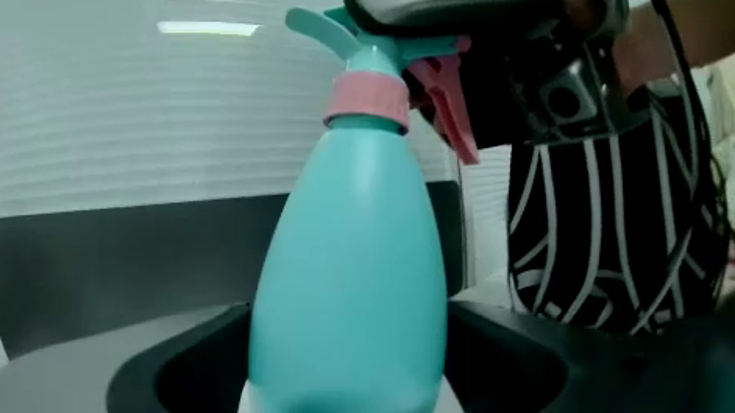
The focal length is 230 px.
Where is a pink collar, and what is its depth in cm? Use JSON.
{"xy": [364, 100], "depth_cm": 8.5}
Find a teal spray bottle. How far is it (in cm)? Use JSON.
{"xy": [353, 306], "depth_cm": 6.8}
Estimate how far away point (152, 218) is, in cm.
22.6
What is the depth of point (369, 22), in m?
0.074
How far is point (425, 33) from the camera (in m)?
0.074
